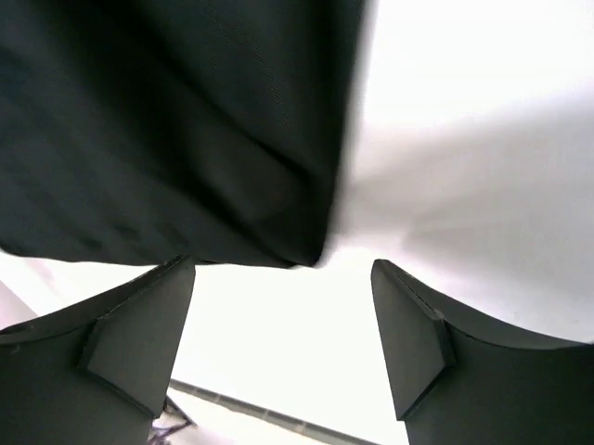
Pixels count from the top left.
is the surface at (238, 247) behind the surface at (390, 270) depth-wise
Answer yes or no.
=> Yes.
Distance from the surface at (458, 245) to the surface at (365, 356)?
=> Best guess: 11.7 cm.
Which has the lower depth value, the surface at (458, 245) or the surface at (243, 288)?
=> I'd say the surface at (458, 245).
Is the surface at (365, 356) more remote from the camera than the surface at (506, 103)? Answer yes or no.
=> Yes.
